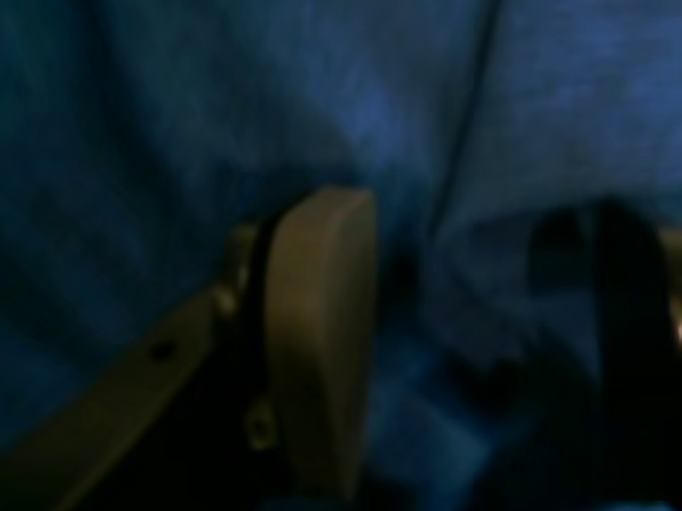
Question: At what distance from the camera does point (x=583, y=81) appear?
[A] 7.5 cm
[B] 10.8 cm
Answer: B

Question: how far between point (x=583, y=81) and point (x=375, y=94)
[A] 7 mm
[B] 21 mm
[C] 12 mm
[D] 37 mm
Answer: D

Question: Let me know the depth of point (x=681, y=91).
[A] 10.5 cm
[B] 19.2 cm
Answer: A

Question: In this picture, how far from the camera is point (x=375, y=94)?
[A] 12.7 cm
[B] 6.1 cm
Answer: A

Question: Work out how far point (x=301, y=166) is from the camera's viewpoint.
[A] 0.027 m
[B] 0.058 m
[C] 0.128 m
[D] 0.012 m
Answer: C

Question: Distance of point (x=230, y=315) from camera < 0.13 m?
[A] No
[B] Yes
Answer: B

